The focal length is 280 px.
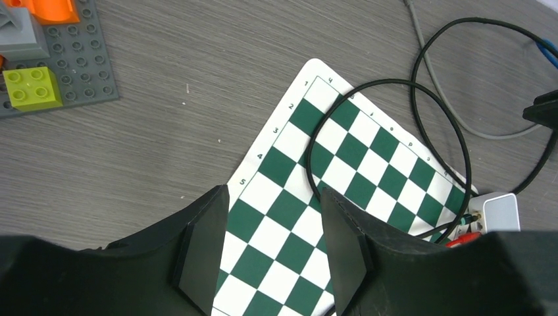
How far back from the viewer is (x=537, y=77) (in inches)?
19.86

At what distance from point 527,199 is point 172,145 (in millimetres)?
555

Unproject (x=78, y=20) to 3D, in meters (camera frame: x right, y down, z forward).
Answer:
(-0.197, -0.136, 0.276)

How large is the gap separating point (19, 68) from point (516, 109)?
682 mm

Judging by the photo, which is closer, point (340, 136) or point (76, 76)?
point (76, 76)

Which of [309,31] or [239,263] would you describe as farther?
[309,31]

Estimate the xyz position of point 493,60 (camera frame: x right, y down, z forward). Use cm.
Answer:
(36.2, -16.5, 47.4)

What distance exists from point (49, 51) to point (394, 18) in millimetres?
430

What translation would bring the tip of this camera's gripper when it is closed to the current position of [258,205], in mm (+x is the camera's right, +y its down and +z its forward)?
(-21, 35, 177)

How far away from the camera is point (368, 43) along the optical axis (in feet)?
1.304

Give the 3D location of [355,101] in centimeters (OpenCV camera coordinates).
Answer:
(10.3, -7.6, 38.0)

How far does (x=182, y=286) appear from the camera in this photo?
0.255 ft

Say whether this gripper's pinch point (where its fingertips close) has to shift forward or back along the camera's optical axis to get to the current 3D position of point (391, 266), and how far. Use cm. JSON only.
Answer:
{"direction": "back", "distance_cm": 8.9}

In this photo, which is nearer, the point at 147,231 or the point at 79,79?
the point at 147,231

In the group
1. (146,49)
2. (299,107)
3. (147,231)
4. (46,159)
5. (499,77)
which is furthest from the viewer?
(499,77)

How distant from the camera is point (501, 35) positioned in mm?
486

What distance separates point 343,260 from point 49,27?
0.337 metres

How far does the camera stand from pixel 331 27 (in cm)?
38.1

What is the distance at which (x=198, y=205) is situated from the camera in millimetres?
115

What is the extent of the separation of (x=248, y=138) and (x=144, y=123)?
0.112 meters

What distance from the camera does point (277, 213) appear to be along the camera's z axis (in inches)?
13.06

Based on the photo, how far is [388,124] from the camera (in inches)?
15.47

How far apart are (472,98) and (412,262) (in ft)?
1.659

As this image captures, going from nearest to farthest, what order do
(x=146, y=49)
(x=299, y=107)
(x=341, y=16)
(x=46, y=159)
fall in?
(x=46, y=159), (x=146, y=49), (x=299, y=107), (x=341, y=16)

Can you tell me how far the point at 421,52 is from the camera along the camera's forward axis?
1.364 feet

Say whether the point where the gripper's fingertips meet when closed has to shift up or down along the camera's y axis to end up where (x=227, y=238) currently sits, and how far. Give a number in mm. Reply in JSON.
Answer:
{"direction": "down", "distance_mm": 69}

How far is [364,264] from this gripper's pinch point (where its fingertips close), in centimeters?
8.0
